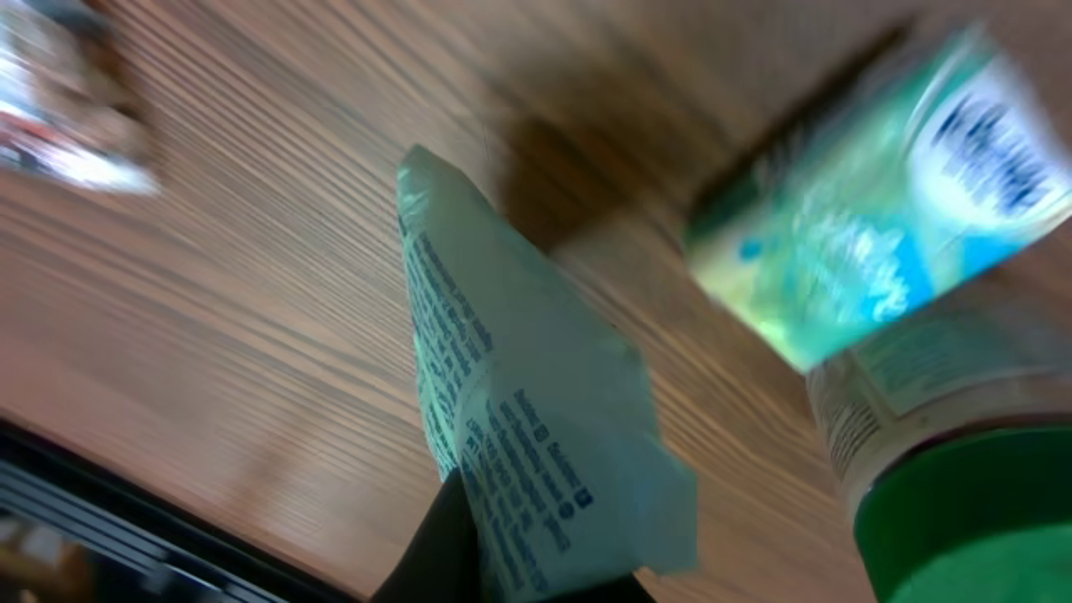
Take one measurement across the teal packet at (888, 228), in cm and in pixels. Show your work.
Physical size ≈ 5.1 cm
Endpoints: (826, 119), (929, 301)
Size in pixels = √((929 − 826)² + (301 − 119)²) = 209 px
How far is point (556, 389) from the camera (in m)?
0.076
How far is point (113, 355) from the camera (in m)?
0.254
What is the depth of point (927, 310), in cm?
13.9
